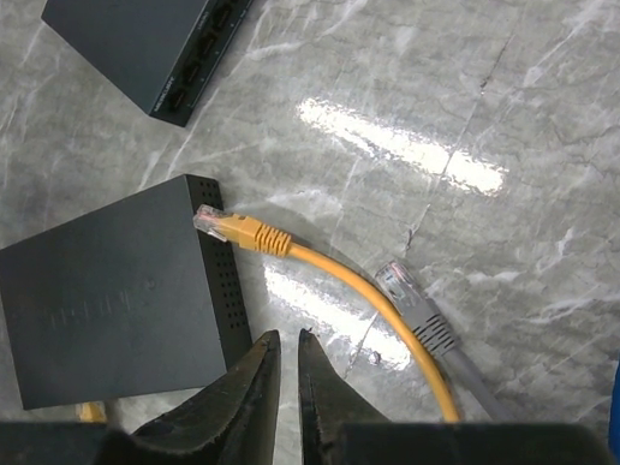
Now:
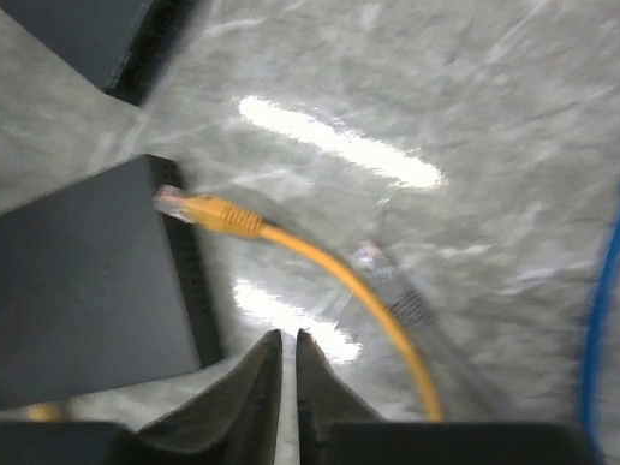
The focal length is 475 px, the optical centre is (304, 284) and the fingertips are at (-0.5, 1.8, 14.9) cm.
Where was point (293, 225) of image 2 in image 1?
[325, 244]
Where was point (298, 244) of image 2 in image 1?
[327, 263]
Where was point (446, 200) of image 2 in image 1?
[475, 224]
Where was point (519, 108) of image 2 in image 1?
[554, 133]
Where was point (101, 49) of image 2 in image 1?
[150, 74]
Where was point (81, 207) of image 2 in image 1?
[128, 222]
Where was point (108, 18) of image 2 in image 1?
[155, 46]
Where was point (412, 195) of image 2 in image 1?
[440, 218]
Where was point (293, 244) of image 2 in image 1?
[322, 263]
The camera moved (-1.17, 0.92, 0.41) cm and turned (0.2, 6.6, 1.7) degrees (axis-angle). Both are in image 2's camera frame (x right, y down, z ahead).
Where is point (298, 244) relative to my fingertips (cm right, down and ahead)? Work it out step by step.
Match in image 1: (327, 263)
Lens distortion: small
Without the rotation = (327, 263) rotated by (-0.2, -6.6, -1.7) degrees = (272, 265)
Shift in x = 272 - 298 = -26 px
Pixels from centre = 272 - 304 = -32 px
Depth = (focal length * move right - pixels from centre * move ahead) / shift = (475 * (-1.17) - (-32) * 0.41) / (-26) = (-555.75 - (-13.12)) / (-26) = -542.63 / (-26) = 20.9 cm
Right of the camera = (x - centre x) * depth / focal length = (298 - 304) * 20.9 / 475 = -0.3 cm
Down from the camera = (y - centre y) * depth / focal length = (244 - 284) * 20.9 / 475 = -1.8 cm
Offset = (right, down, depth) - fingertips = (-0.3, -1.8, 20.9) - (-0.5, 1.8, 14.9) = (0.2, -3.6, 6.0) cm
Between the fingers? no
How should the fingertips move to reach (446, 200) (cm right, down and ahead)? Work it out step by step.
Match in image 1: (475, 224)
Lens distortion: small
Without the rotation = (475, 224) rotated by (-0.2, -6.6, -1.7) degrees = (414, 224)
Shift in x = 414 - 446 = -32 px
Pixels from centre = 414 - 304 = 110 px
Depth = (focal length * move right - pixels from centre * move ahead) / shift = (475 * (-1.17) - 110 * 0.41) / (-32) = (-555.75 - 45.1) / (-32) = -600.85 / (-32) = 18.8 cm
Right of the camera = (x - centre x) * depth / focal length = (446 - 304) * 18.8 / 475 = 5.6 cm
Down from the camera = (y - centre y) * depth / focal length = (200 - 284) * 18.8 / 475 = -3.3 cm
Offset = (right, down, depth) - fingertips = (5.6, -3.3, 18.8) - (-0.5, 1.8, 14.9) = (6.1, -5.1, 3.9) cm
Between the fingers? no
